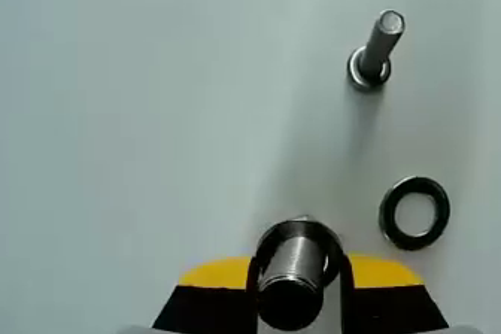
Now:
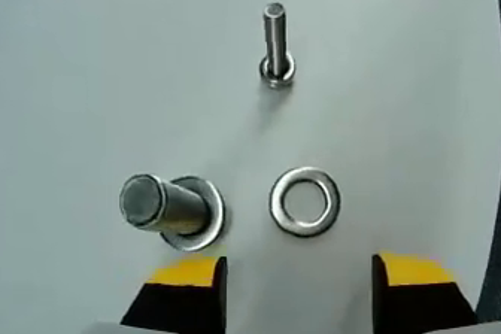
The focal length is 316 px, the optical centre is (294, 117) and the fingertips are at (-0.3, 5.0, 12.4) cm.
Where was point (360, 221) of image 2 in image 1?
[472, 226]
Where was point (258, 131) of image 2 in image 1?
[356, 143]
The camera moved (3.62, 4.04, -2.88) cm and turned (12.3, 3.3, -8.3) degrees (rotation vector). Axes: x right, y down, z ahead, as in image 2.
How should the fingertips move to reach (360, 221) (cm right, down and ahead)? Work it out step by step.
In image 1: (472, 226)
Lens distortion: too large to triangulate
Depth ~ 15.7 cm
Right of the camera ~ 3.4 cm
Down from the camera ~ 5.4 cm
Offset = (right, down, depth) - fingertips = (3.4, 5.4, 15.7) - (-0.3, 5.0, 12.4) = (3.7, 0.4, 3.3) cm
Would the fingertips close on that exact spot? no
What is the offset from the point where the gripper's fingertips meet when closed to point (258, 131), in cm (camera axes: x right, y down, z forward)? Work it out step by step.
In image 1: (356, 143)
Lens distortion: small
With the camera's turn undone = (356, 143) rotated by (-12.3, -3.3, 8.3) degrees = (330, 221)
Parallax in y = 221 - 131 = 90 px
Pixels from centre = 221 - 117 = 104 px
Depth = (focal length * move down - pixels from centre * move ahead) / parallax = (316 * 4.04 - 104 * (-2.88)) / 90 = (1276.64 - (-299.52)) / 90 = 1576.16 / 90 = 17.5 cm
Right of the camera = (x - centre x) * depth / focal length = (258 - 294) * 17.5 / 316 = -2.0 cm
Down from the camera = (y - centre y) * depth / focal length = (131 - 117) * 17.5 / 316 = 0.8 cm
Offset = (right, down, depth) - fingertips = (-2.0, 0.8, 17.5) - (-0.3, 5.0, 12.4) = (-1.7, -4.2, 5.1) cm
Would the fingertips close on that exact spot? no
